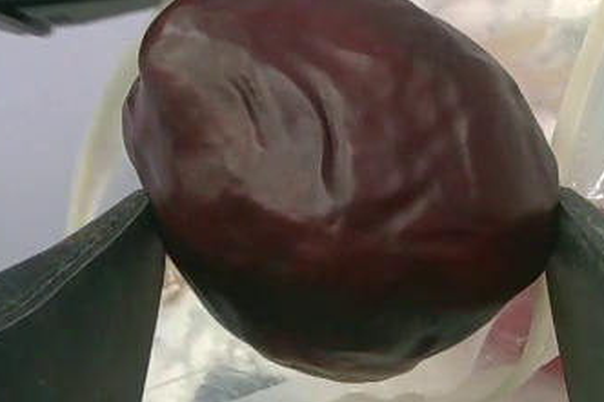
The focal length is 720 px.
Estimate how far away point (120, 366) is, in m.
0.119
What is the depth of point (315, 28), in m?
0.121
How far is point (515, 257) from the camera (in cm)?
12.1
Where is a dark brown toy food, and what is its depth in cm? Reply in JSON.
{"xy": [344, 166], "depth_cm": 11.2}
